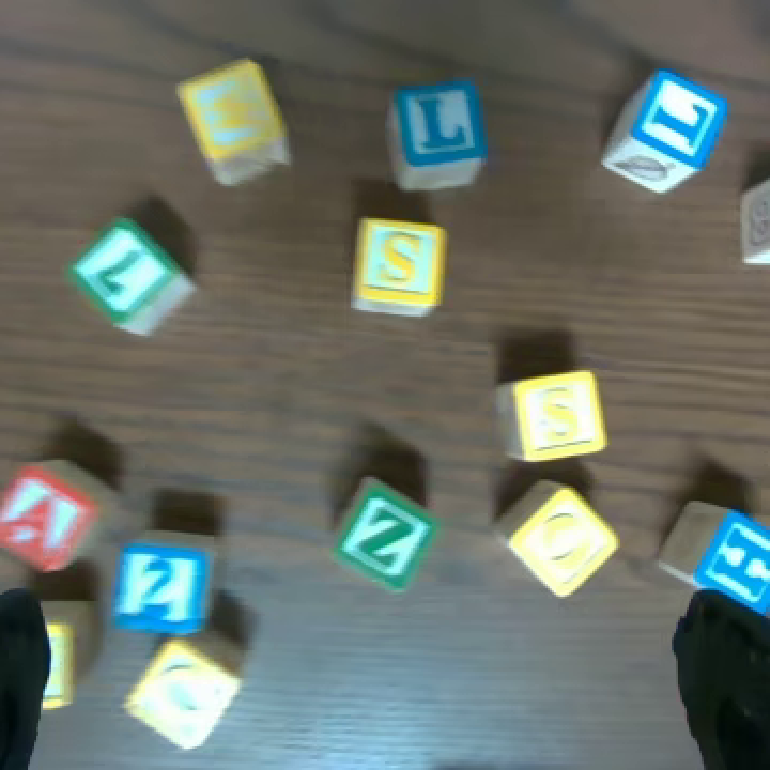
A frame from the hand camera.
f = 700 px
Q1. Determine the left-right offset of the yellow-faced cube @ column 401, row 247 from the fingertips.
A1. 1.7 cm right

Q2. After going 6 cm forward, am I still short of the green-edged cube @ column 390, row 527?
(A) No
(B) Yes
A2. B

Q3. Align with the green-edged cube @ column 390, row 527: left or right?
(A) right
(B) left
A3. A

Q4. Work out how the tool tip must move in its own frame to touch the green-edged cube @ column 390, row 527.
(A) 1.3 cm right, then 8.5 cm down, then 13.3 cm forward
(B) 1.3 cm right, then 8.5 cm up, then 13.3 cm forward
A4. A

